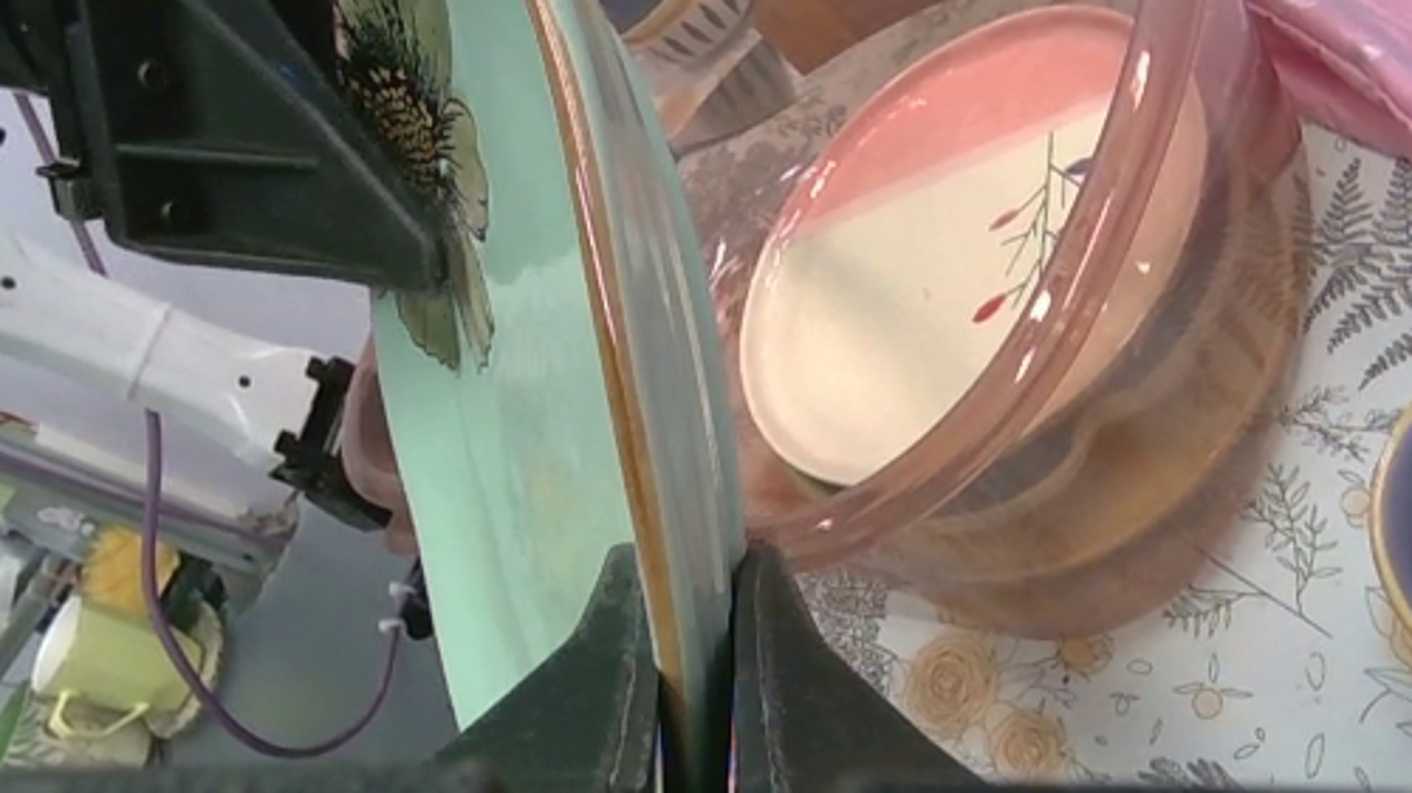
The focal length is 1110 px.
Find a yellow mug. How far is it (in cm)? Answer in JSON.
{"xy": [103, 658], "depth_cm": 90.0}
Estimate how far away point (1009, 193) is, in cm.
42.0
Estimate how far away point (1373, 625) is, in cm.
32.0
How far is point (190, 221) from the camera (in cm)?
24.3
